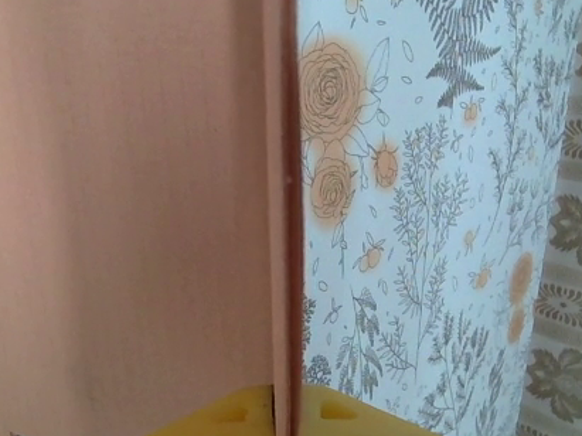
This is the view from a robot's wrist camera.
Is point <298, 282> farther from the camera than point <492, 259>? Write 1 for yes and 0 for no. 0
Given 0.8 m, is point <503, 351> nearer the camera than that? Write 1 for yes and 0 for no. 1
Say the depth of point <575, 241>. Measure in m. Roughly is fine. 0.47 m
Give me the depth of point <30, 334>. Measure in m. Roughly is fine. 0.15 m
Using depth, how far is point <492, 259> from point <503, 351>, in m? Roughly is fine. 0.09 m
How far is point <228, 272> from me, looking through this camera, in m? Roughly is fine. 0.12 m
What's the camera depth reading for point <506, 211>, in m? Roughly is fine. 0.38 m
